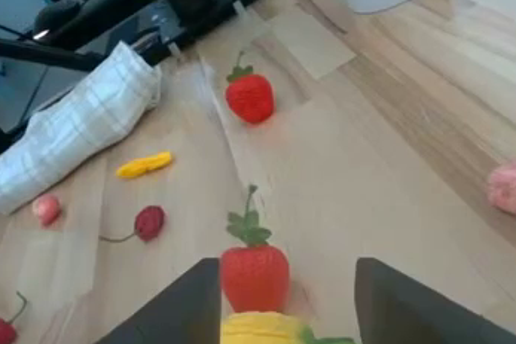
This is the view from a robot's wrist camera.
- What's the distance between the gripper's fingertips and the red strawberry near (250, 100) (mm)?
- 321 millimeters.
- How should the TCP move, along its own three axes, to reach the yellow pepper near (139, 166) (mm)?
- Left: 117 millimeters, down: 87 millimeters and forward: 348 millimeters.
